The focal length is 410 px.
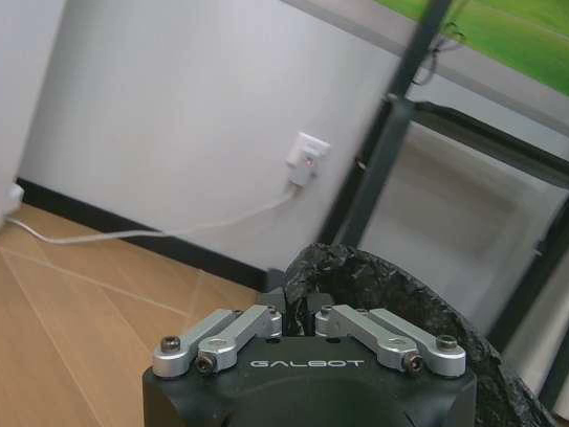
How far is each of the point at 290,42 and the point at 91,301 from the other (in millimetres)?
711

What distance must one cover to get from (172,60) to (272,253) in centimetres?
54.3

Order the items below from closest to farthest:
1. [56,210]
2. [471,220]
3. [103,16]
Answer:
[103,16] < [56,210] < [471,220]

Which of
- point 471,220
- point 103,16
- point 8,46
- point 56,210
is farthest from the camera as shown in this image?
point 471,220

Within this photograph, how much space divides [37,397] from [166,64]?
728 millimetres

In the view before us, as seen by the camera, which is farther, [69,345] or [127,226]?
[127,226]

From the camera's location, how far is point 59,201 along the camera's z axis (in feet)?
3.345

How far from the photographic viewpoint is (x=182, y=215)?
1.058 m

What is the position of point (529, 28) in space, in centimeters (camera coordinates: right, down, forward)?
(58.4, -44.1, 98.6)

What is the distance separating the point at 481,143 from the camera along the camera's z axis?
0.869 meters

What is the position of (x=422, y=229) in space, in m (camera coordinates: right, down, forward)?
(0.368, 0.043, 1.114)

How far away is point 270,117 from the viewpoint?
100.5 cm

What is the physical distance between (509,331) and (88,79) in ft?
3.933

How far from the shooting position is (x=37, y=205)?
1.016 metres

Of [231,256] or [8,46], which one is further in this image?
[231,256]

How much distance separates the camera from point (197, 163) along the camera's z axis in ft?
3.361

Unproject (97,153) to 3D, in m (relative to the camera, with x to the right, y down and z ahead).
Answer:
(-0.462, -0.149, 1.002)

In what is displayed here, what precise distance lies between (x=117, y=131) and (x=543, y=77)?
3.452 feet

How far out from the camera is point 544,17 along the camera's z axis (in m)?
0.980

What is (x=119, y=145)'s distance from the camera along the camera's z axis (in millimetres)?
1000

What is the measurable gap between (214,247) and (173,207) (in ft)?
0.488

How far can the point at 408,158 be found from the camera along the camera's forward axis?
3.467 ft

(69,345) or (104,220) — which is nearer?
(69,345)
